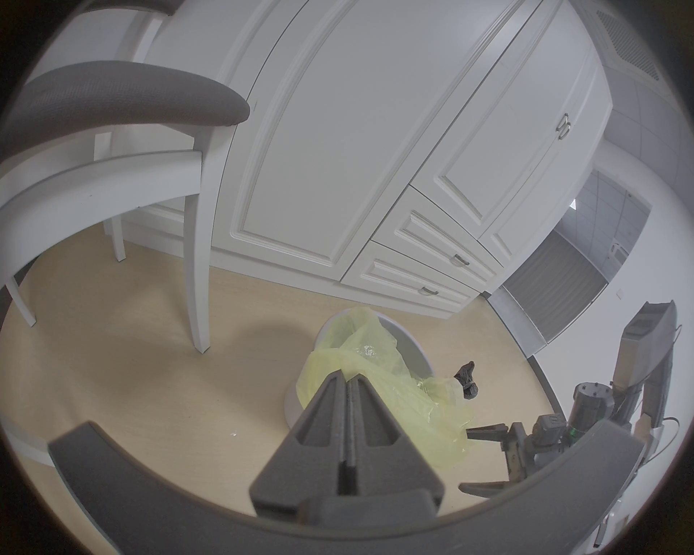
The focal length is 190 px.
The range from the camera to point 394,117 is 31.1 centimeters.
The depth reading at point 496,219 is 55.8 centimeters.
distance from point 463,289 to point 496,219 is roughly 38.1 centimeters
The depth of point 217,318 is 39.4 centimeters.
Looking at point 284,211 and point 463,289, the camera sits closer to point 284,211.
